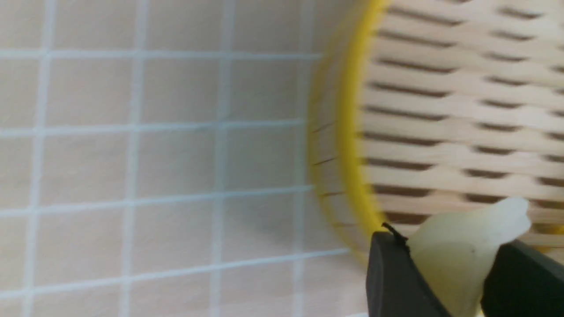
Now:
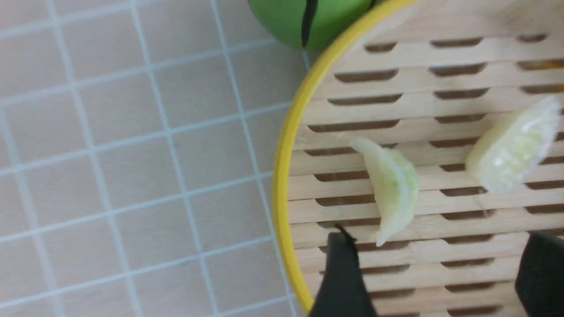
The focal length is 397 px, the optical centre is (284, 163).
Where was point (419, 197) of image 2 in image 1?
[452, 101]
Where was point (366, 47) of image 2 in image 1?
out of view
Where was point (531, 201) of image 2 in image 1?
[544, 128]
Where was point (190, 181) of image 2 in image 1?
[223, 44]
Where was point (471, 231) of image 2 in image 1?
[491, 144]
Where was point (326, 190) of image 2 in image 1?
[369, 74]
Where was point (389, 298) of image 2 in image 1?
[407, 194]
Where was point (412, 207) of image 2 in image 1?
[445, 109]
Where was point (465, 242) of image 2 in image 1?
[483, 155]
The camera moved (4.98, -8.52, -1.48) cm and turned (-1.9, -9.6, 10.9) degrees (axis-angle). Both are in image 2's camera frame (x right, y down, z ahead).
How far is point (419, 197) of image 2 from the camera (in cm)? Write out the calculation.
Same point in image 1: (452, 101)
Lens distortion: small
With the camera's turn undone = (452, 101) rotated by (1.9, 9.6, -10.9) degrees = (520, 41)
Disparity in y = 41 − 197 = -156 px
Pixels from centre = 41 − 163 = -122 px
Depth = (focal length × move down − pixels from centre × move ahead) ÷ disparity = (397 × (-8.52) − (-122) × (-1.48)) ÷ (-156) = (-3382.44 − 180.56) ÷ (-156) = -3563 ÷ (-156) = 22.8 cm
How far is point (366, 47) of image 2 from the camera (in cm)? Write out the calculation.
Same point in image 1: out of view, so can't triangulate
Depth ≈ 22.2 cm
